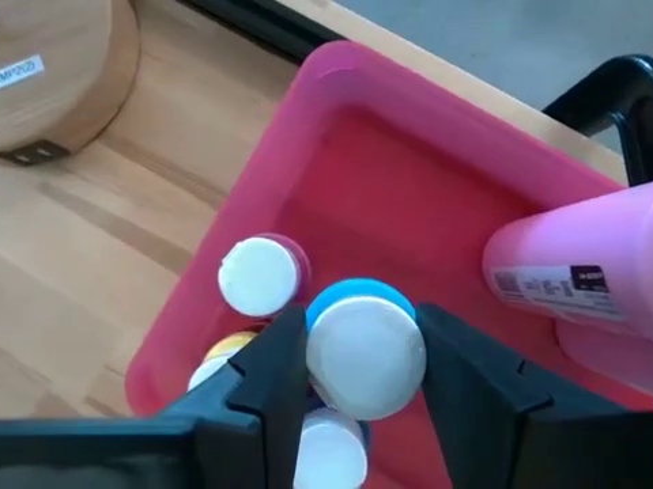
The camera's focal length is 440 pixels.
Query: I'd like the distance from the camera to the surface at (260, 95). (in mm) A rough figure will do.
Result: The surface at (260, 95) sits about 258mm away.
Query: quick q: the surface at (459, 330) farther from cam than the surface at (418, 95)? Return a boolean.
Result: False
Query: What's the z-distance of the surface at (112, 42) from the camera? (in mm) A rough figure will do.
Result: It's 231mm away.
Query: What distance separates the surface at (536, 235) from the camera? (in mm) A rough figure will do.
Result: Somewhere near 181mm.
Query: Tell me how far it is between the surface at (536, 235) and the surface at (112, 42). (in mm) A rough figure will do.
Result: The distance is about 231mm.
